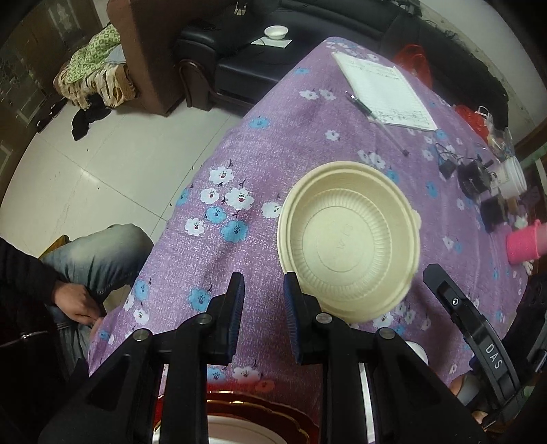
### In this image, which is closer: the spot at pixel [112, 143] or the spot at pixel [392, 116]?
the spot at pixel [392, 116]

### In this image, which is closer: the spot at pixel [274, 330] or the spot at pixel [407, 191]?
the spot at pixel [274, 330]

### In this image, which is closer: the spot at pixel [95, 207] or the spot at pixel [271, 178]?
the spot at pixel [271, 178]

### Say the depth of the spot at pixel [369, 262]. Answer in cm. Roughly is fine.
~21 cm

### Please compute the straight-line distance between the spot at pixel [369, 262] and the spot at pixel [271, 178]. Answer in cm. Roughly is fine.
~14 cm

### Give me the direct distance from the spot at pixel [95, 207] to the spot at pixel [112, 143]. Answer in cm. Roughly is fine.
~46 cm

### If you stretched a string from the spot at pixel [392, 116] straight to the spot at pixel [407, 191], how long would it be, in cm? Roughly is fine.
~14 cm

